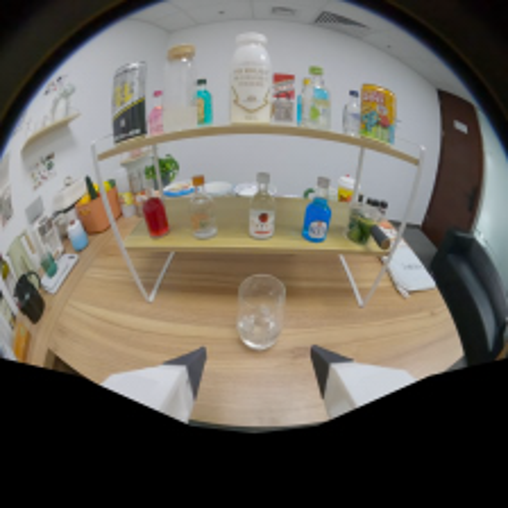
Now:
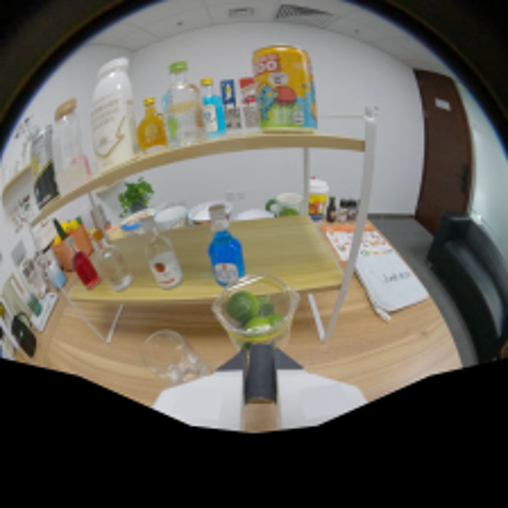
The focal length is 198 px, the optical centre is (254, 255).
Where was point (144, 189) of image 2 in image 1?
[170, 165]
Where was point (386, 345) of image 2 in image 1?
[406, 316]
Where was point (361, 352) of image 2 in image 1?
[389, 318]
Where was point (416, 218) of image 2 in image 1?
[422, 229]
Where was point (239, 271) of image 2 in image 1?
[326, 230]
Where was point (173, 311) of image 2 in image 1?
[226, 273]
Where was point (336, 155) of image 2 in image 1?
[356, 158]
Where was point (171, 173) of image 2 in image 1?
[194, 154]
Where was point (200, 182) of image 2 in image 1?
[223, 166]
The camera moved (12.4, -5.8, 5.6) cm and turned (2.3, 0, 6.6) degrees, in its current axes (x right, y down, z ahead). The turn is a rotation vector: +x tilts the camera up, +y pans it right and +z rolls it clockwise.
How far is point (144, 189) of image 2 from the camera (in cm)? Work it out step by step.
In image 1: (170, 165)
Lens distortion: too large to triangulate
Depth ≈ 126.4 cm
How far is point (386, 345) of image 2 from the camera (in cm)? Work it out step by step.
In image 1: (406, 316)
Lens distortion: too large to triangulate
Depth ≈ 29.0 cm
